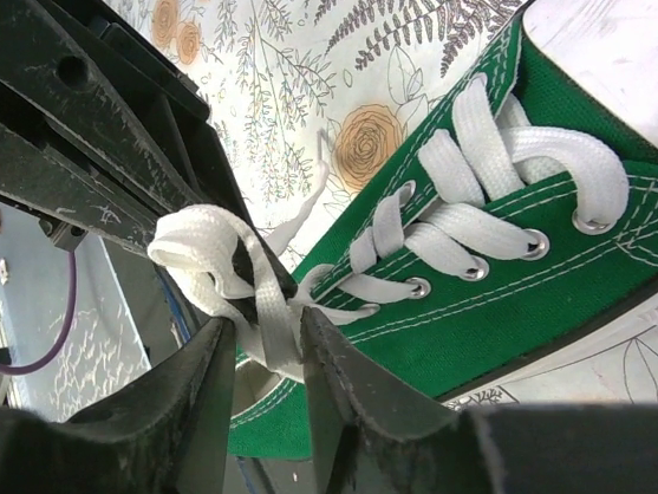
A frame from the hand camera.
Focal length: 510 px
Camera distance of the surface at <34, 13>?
approximately 11.1 cm
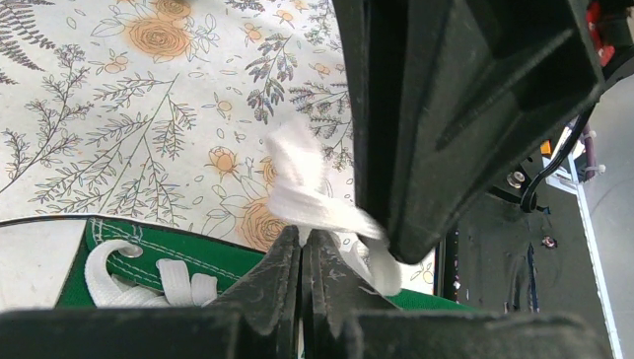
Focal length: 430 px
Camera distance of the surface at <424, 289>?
approximately 26.7 cm
